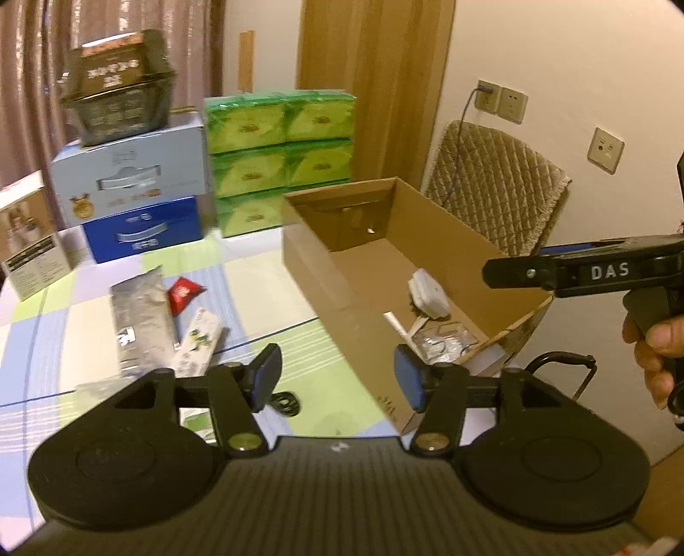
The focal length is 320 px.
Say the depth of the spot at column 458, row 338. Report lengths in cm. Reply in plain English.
The spot at column 458, row 338 lies at roughly 41.9 cm from the camera.
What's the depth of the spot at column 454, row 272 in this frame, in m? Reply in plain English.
Measured from the camera, the spot at column 454, row 272 is 0.478 m away.
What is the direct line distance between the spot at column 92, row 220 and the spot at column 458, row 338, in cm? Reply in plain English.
The spot at column 458, row 338 lies at a distance from the spot at column 92, row 220 of about 62.5 cm.
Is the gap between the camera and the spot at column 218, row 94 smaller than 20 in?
No
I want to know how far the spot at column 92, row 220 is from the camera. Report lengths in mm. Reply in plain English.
The depth of the spot at column 92, row 220 is 429 mm.
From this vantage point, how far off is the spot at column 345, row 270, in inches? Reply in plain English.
The estimated depth of the spot at column 345, row 270 from the camera is 21.1 in.
